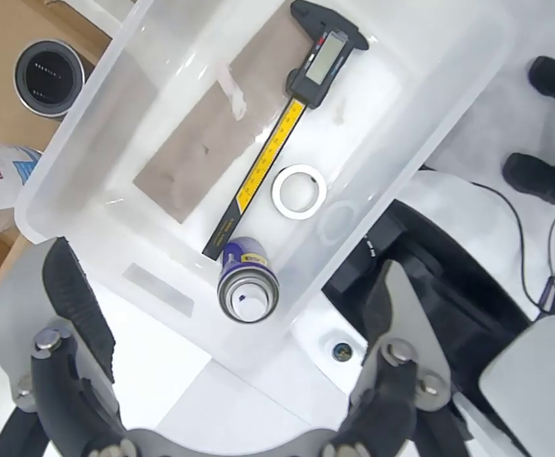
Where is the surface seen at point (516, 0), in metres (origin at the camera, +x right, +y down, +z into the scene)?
(0.767, -0.729, 1.060)

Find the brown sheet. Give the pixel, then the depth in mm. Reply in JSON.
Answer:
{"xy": [217, 126], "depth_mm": 282}

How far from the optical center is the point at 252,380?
42.69 inches

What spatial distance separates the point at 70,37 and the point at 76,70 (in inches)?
3.67

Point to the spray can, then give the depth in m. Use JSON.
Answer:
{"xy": [248, 285], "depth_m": 0.205}

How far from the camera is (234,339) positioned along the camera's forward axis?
239 millimetres

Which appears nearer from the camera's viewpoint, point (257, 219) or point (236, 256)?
point (236, 256)

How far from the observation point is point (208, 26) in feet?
0.88

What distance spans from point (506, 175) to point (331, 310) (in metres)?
0.80

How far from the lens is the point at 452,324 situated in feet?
2.55

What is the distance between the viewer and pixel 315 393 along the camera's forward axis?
113.2cm

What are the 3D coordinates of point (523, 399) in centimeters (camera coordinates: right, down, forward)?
(27.9, 19.2, 35.5)

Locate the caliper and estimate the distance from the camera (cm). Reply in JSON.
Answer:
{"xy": [282, 133], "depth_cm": 28.4}

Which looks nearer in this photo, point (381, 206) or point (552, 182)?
point (381, 206)

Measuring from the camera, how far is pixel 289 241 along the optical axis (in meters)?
0.31

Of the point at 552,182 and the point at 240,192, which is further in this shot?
the point at 552,182

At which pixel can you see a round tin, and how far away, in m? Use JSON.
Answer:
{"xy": [48, 76], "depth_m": 0.203}

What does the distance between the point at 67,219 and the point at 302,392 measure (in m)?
1.11

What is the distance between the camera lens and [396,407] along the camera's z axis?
0.246 feet

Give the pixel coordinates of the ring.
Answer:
[299, 191]

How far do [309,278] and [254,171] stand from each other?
0.362 feet

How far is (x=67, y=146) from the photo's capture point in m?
0.18
